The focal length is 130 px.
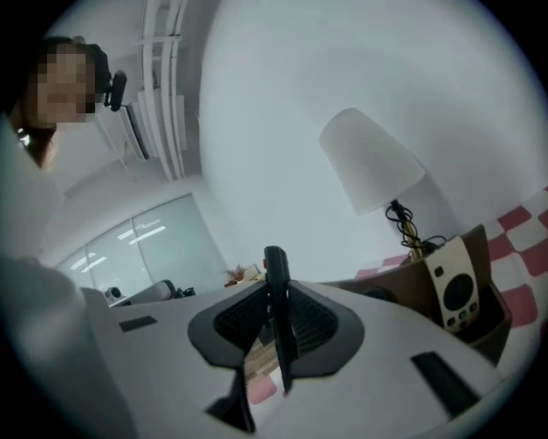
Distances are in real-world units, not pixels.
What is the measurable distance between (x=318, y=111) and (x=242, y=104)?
482mm

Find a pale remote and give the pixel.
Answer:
(454,287)

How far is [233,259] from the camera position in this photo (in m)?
1.81

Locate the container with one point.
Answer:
[403,287]

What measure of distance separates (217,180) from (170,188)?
3.787ft

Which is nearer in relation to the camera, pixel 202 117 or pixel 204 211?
pixel 202 117

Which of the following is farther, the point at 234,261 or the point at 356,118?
the point at 234,261

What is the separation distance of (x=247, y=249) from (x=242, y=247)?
193 mm

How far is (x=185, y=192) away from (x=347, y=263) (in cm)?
237.3

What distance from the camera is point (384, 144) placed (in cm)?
15.5

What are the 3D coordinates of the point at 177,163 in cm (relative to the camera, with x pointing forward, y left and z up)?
(165.6, 154.0, 84.2)

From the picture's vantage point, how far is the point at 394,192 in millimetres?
151

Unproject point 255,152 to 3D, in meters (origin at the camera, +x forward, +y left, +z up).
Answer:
(0.660, 0.112, 0.354)

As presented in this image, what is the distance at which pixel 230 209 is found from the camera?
1.44 metres

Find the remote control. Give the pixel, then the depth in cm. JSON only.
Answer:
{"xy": [276, 274], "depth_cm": 10.4}

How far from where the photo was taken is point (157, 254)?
1412mm

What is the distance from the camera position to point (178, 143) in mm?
1381

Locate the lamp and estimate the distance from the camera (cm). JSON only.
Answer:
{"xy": [369, 163], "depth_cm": 17.0}

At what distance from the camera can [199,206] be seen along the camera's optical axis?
6.270 feet

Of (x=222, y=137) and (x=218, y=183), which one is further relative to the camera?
(x=218, y=183)

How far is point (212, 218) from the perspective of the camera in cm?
191.5
